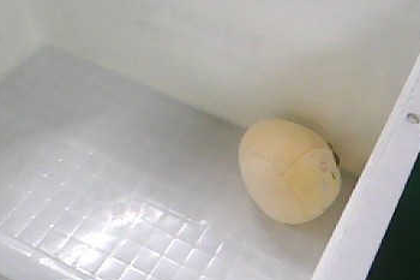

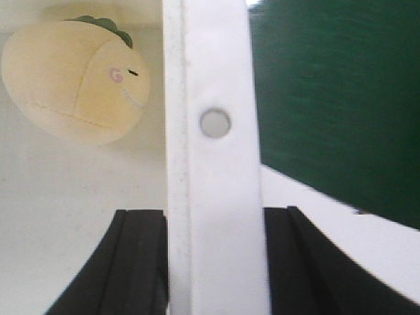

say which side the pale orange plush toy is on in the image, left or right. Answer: left
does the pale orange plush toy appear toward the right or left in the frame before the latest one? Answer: right
